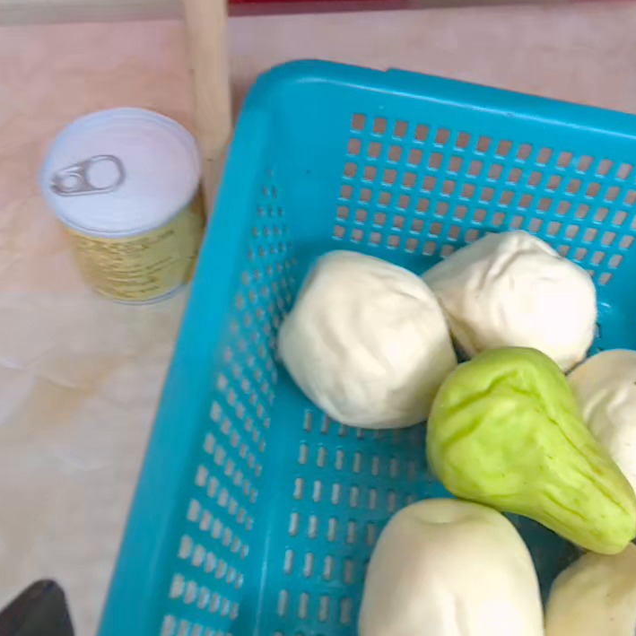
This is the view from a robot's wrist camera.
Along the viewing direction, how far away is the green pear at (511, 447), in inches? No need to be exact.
It's about 9 in away.
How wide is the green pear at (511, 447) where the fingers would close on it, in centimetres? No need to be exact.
roughly 5 cm
